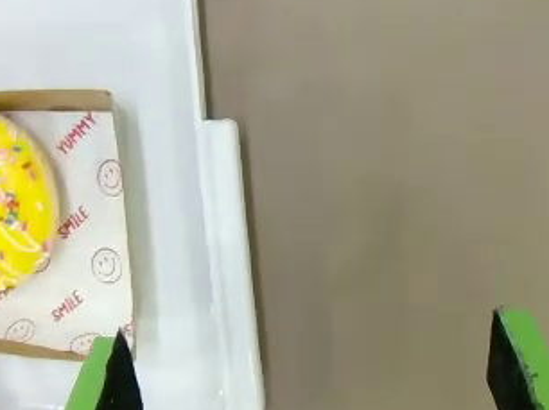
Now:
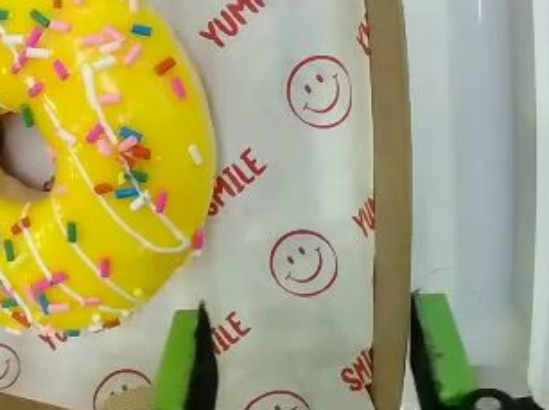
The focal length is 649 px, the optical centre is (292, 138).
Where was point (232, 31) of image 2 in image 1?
[70, 146]
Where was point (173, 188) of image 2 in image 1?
[29, 220]
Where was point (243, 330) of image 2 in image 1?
[80, 300]
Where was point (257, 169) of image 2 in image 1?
[85, 215]
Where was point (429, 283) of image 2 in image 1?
[169, 281]
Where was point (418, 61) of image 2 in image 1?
[156, 163]
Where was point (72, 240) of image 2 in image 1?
out of view
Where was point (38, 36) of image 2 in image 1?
out of view
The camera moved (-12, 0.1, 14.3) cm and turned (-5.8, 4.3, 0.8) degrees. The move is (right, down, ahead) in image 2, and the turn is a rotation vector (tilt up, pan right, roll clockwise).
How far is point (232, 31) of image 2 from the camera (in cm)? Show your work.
In image 1: (70, 146)
Lens distortion: too large to triangulate
Estimated depth ≈ 15.9 cm
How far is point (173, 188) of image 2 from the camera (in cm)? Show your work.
In image 1: (29, 220)
Lens distortion: too large to triangulate
Estimated depth ≈ 13.8 cm
